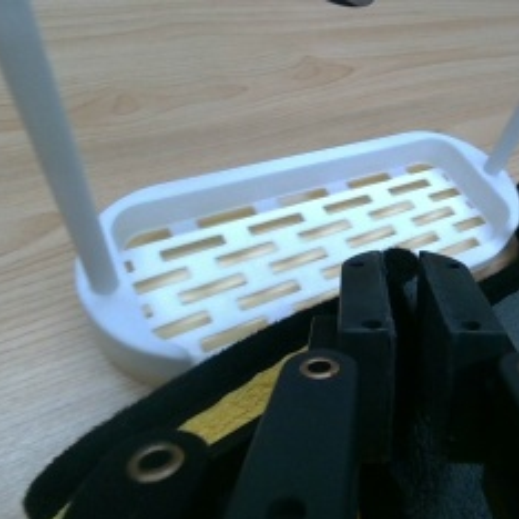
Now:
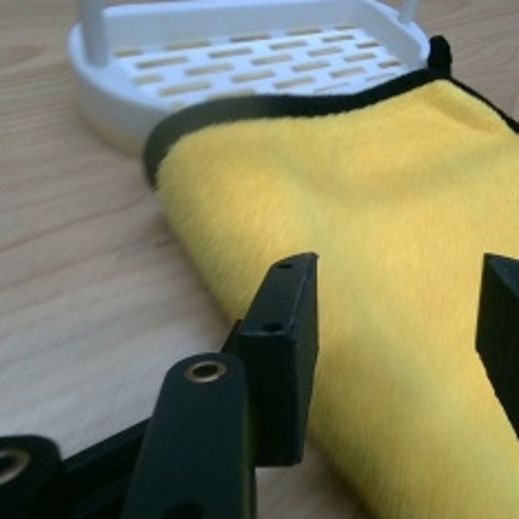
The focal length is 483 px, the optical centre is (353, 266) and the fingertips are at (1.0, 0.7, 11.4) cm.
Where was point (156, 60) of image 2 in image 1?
[185, 246]
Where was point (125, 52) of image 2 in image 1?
[150, 235]
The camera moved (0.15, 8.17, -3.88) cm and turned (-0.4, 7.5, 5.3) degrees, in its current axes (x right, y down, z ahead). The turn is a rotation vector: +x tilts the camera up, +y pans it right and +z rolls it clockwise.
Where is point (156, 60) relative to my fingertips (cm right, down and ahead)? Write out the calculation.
Same point in image 1: (185, 246)
Lens distortion: small
Corrected for the turn = (185, 246) rotated by (0.4, -7.5, -5.3) degrees = (109, 261)
Shift in y = 261 - 60 = 201 px
Pixels from centre = 261 - 266 = -5 px
Depth = (focal length * move down - pixels from centre * move ahead) / shift = (483 * 8.17 - (-5) * (-3.88)) / 201 = (3946.11 - 19.4) / 201 = 3926.71 / 201 = 19.5 cm
Right of the camera = (x - centre x) * depth / focal length = (156 - 353) * 19.5 / 483 = -8.0 cm
Down from the camera = (y - centre y) * depth / focal length = (60 - 266) * 19.5 / 483 = -8.3 cm
From the fingertips = (right, down, depth) - fingertips = (-8.0, -8.3, 19.5) - (1.0, 0.7, 11.4) = (-9.0, -9.0, 8.1) cm
Between the fingers? no
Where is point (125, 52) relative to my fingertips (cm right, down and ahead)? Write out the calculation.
Same point in image 1: (150, 235)
Lens distortion: small
Corrected for the turn = (150, 235) rotated by (0.4, -7.5, -5.3) degrees = (68, 253)
Shift in y = 253 - 52 = 201 px
Pixels from centre = 253 - 266 = -13 px
Depth = (focal length * move down - pixels from centre * move ahead) / shift = (483 * 8.17 - (-13) * (-3.88)) / 201 = (3946.11 - 50.44) / 201 = 3895.67 / 201 = 19.4 cm
Right of the camera = (x - centre x) * depth / focal length = (125 - 353) * 19.4 / 483 = -9.2 cm
Down from the camera = (y - centre y) * depth / focal length = (52 - 266) * 19.4 / 483 = -8.6 cm
From the fingertips = (right, down, depth) - fingertips = (-9.2, -8.6, 19.4) - (1.0, 0.7, 11.4) = (-10.2, -9.3, 8.0) cm
Between the fingers? no
